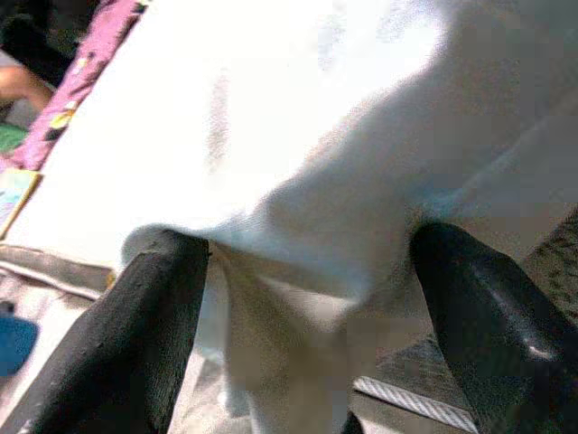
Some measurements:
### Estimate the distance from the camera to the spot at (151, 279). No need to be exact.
It's roughly 69 millimeters from the lens.

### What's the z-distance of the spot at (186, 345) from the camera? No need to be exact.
85 millimeters, roughly.

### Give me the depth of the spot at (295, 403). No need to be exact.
Close to 107 millimeters.

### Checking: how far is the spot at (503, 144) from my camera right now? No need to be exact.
Approximately 89 millimeters.

